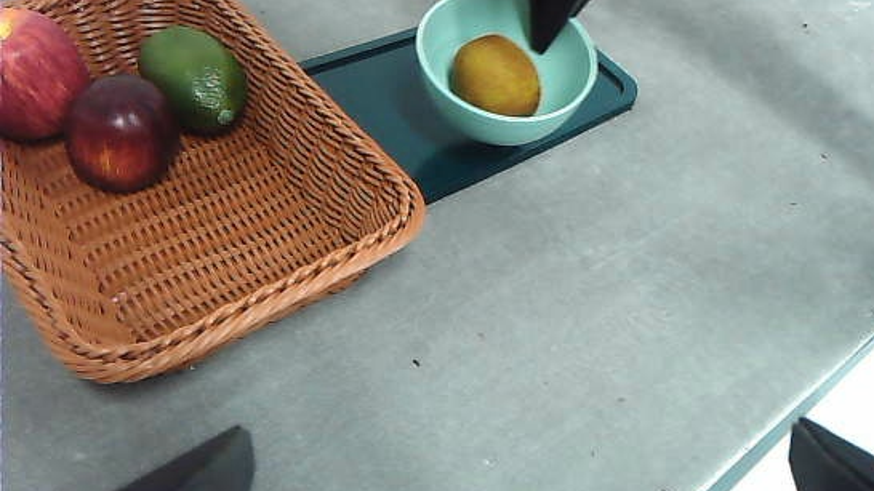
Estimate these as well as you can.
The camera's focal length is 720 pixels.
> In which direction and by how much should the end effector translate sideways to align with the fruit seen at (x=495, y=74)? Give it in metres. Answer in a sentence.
With respect to the gripper tips, the lateral displacement of the fruit seen at (x=495, y=74) is 0.021 m left.
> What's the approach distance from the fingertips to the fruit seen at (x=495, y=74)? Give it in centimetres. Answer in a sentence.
The forward offset of the fruit seen at (x=495, y=74) from the gripper's fingertips along the tool axis is 42.0 cm.
